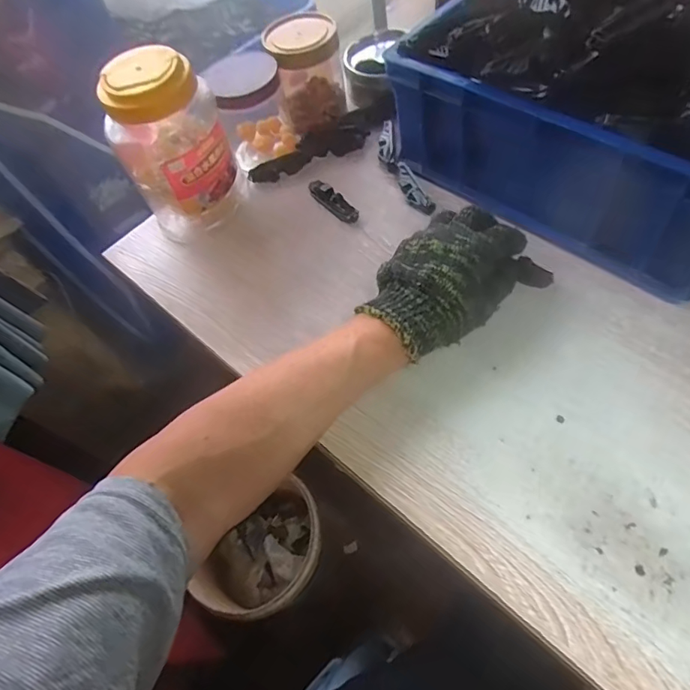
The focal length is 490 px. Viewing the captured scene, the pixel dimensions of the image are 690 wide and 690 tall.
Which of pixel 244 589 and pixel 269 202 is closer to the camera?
pixel 269 202

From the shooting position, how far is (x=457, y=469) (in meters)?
0.384

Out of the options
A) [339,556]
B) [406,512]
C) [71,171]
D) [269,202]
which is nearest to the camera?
[406,512]

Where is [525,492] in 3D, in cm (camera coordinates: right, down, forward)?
(13.5, 11.0, 36.7)

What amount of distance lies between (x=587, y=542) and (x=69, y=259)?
1108mm

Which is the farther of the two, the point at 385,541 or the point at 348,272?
the point at 385,541

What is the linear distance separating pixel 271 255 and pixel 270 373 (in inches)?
7.97

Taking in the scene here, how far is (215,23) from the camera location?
1.222 meters

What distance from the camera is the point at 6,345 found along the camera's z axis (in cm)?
61.3

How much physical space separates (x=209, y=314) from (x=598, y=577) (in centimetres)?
40.4

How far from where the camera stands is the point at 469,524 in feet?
1.190

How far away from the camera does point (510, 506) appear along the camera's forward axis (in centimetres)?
36.3

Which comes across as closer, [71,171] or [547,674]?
[547,674]

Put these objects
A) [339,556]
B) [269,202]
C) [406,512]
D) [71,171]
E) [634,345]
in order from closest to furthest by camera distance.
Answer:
[406,512], [634,345], [269,202], [71,171], [339,556]

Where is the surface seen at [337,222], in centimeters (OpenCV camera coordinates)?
(-0.8, -13.5, 54.0)

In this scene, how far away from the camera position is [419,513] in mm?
372

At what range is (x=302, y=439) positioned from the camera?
0.365m

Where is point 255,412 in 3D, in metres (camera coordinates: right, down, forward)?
(-0.063, 0.047, 0.346)

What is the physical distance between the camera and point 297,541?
102.9 cm

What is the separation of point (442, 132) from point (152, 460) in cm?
39.6

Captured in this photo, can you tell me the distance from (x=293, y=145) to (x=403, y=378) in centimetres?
34.6

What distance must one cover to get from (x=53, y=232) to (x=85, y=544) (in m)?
0.924

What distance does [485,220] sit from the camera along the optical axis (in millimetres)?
429
